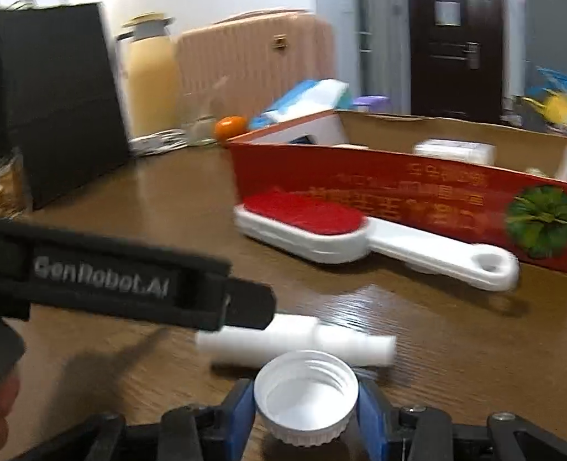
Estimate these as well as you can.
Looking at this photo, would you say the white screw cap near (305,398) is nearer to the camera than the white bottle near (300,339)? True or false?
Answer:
true
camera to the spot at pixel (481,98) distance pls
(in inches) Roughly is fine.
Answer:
167 inches
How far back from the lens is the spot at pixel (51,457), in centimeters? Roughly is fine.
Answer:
6 centimeters
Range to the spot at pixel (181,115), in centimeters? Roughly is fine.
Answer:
77 centimeters
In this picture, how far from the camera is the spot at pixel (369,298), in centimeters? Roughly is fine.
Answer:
25 centimeters
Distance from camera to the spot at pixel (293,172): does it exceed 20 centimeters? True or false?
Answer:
true
